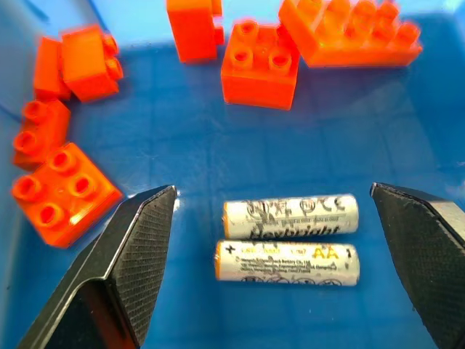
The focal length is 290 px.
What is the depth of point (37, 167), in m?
0.118
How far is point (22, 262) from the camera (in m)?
0.109
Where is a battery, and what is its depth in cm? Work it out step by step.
Pixel: (275, 262)
Edge pixels: (214, 259), (359, 265)
Apparent size = √((359 − 214)² + (265 − 259)²) = 145 px
True size ≈ 5.1 cm
Distance from the camera = focal length × true size / apparent size = 290 × 5.1 / 145 = 10.2 cm
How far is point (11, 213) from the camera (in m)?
0.114
